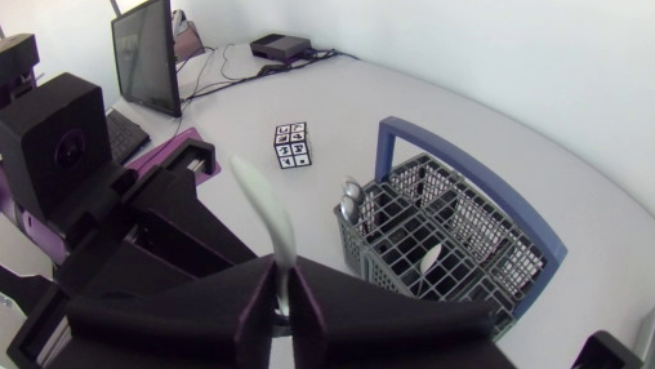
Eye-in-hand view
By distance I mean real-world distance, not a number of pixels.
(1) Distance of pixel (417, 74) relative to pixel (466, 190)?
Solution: I get 54.4 cm.
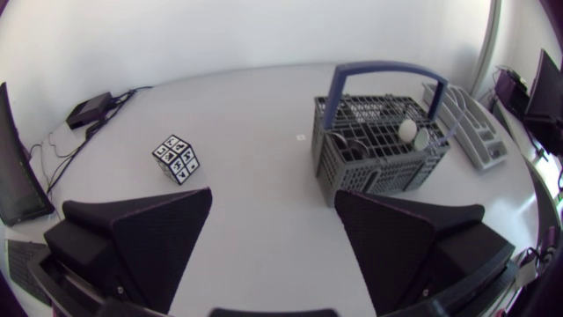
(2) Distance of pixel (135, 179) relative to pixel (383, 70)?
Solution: I get 49.4 cm.
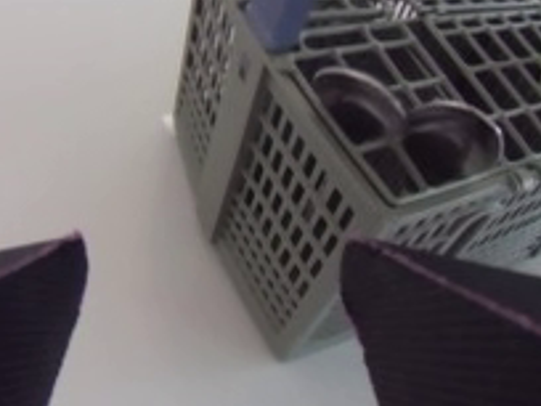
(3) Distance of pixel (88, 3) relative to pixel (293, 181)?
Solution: I get 23.3 cm.
